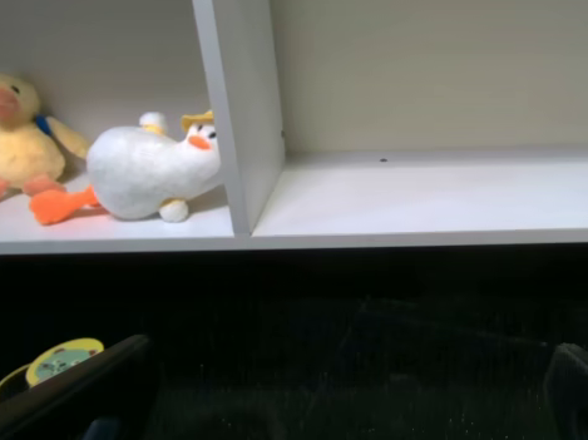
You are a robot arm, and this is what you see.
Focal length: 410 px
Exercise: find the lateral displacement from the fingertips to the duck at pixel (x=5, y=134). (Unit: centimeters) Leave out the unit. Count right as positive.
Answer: -33.0
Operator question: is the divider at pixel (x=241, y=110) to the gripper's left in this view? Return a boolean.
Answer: True
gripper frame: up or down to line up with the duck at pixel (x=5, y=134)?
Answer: down
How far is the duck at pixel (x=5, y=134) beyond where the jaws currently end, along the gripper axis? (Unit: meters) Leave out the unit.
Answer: 0.294
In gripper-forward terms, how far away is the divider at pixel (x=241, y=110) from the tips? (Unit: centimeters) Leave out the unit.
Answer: 23.8
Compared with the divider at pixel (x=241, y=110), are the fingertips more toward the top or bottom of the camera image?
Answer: Bottom
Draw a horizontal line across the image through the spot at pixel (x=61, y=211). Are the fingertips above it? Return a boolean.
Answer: False
